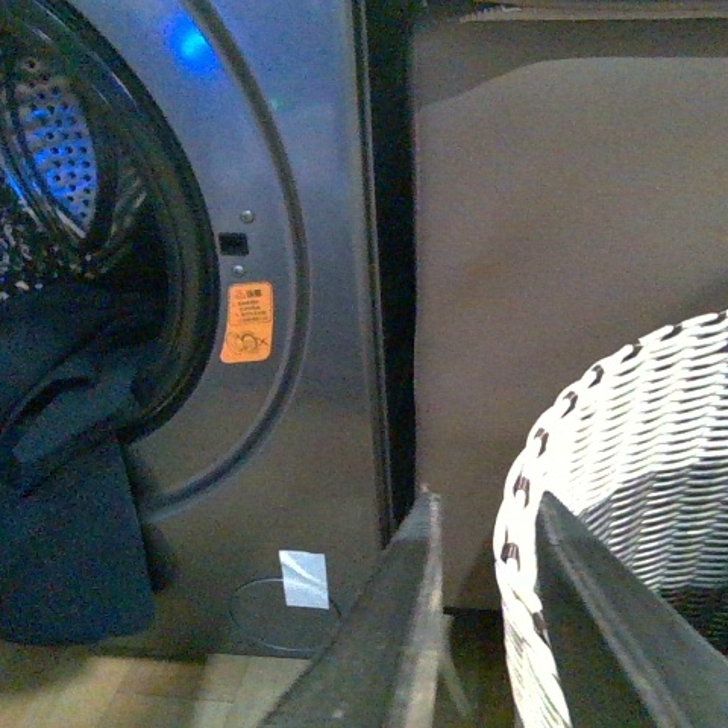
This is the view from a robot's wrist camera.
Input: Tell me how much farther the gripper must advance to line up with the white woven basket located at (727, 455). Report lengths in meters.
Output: 0.275 m
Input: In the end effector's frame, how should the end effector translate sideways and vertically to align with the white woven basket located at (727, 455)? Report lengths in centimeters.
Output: Right by 21.3 cm, then down by 20.4 cm
